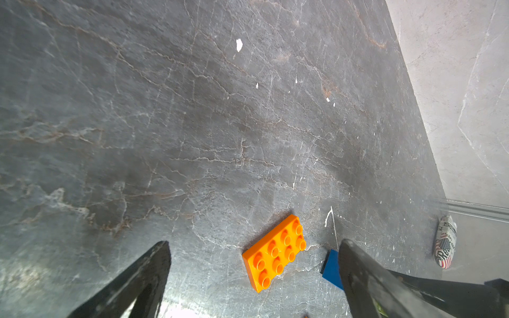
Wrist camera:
In the real world, the longest dimension of the orange oblong brick is about 6.1 centimeters.
